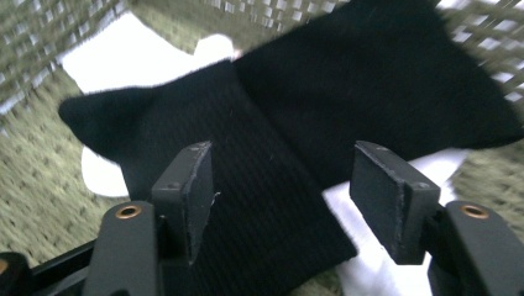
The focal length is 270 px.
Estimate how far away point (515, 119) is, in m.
0.104
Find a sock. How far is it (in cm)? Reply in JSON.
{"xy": [366, 77], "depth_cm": 12.1}
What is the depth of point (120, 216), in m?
0.063
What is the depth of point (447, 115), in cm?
11.1
